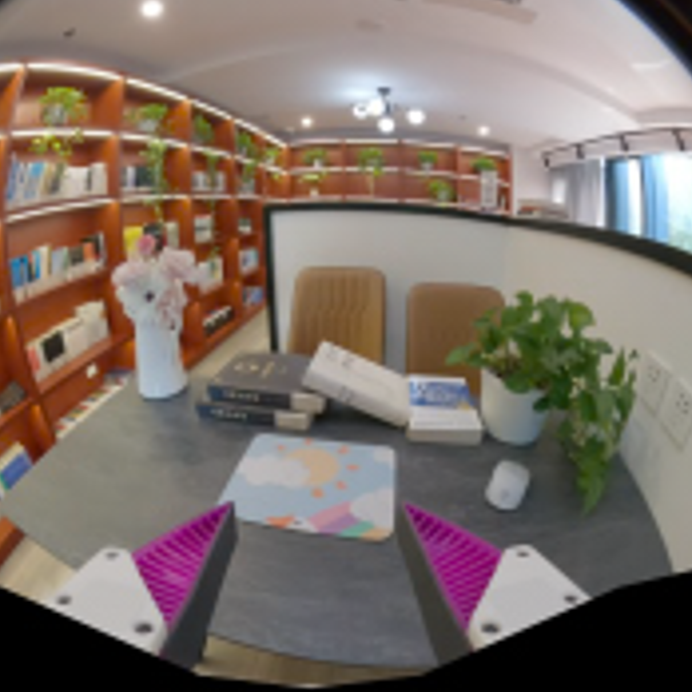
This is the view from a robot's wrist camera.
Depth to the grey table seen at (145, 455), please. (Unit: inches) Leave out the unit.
21
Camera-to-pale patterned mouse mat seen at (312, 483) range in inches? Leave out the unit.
20
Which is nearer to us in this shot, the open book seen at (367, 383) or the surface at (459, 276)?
open book seen at (367, 383)
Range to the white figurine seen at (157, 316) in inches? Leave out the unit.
24
